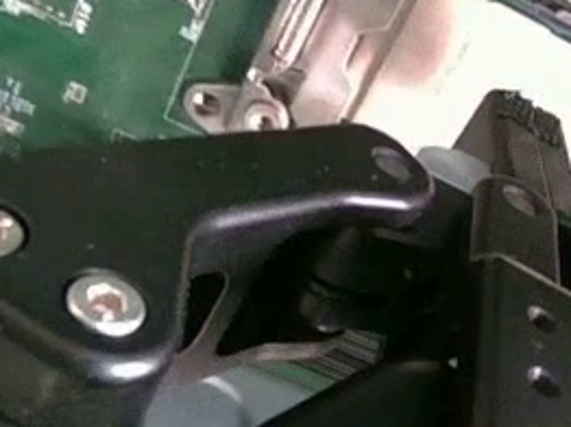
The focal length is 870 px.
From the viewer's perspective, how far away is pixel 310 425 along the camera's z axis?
0.08m

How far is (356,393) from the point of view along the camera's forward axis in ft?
0.27

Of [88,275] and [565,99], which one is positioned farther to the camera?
[565,99]

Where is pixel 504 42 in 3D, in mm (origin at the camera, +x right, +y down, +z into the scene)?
(42, -33, 160)

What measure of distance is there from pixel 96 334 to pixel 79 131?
12.9 cm

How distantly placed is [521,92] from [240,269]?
0.09 metres

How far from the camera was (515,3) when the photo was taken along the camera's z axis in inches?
6.30

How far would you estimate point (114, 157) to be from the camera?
95mm

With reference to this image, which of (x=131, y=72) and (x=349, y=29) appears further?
(x=131, y=72)

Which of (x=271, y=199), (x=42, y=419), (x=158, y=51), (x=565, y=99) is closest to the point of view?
(x=42, y=419)

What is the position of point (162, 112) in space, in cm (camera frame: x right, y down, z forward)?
(-2.5, -2.2, 19.1)

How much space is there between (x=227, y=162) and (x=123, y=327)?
0.104 feet

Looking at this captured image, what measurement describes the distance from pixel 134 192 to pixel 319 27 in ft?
0.28

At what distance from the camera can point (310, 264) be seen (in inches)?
4.37

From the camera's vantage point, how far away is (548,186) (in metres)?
0.14

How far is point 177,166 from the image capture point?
98 mm

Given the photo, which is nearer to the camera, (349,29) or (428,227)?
(428,227)

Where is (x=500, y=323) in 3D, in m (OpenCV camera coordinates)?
(0.022, 0.012, 0.088)

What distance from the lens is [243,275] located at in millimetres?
103

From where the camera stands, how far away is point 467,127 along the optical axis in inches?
6.14

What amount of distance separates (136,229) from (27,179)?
11mm

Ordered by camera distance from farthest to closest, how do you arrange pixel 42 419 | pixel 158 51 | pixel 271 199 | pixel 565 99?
pixel 158 51 → pixel 565 99 → pixel 271 199 → pixel 42 419
